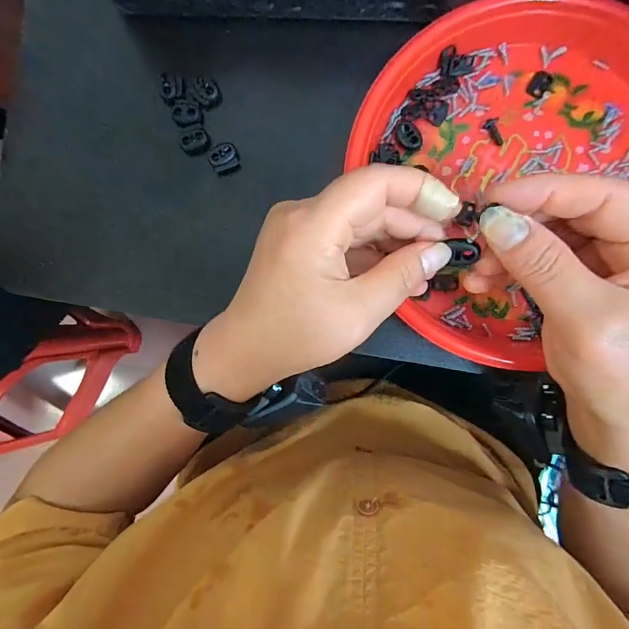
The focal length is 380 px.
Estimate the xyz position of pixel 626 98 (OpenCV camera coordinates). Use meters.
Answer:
(0.207, -0.143, 0.268)

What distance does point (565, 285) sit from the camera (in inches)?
6.32

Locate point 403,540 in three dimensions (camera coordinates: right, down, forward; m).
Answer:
(0.048, 0.124, 0.206)

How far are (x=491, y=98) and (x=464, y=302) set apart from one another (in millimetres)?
141

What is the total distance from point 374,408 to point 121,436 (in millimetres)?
195

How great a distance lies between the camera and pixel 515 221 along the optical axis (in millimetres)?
171

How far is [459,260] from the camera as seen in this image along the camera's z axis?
19.8 centimetres

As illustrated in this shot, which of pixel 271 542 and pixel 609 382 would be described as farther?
pixel 271 542

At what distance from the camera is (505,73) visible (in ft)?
0.90

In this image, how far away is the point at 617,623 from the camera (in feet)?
0.66

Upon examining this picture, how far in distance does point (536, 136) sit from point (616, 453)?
20.7 centimetres

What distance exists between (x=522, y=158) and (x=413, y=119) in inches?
3.12

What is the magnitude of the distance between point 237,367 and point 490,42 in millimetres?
277

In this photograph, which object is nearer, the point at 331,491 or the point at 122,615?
the point at 122,615

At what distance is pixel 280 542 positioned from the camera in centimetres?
19.6

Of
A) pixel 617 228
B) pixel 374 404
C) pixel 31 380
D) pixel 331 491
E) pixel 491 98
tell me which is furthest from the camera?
pixel 31 380

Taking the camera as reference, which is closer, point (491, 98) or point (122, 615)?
point (122, 615)

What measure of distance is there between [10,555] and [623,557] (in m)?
0.37

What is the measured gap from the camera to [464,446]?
0.32 metres

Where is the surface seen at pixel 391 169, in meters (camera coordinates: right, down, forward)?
(0.033, -0.062, 0.168)

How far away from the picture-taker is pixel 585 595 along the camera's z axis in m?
0.21

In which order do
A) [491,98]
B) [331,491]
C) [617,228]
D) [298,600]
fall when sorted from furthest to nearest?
1. [491,98]
2. [331,491]
3. [298,600]
4. [617,228]

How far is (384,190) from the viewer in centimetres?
16.8
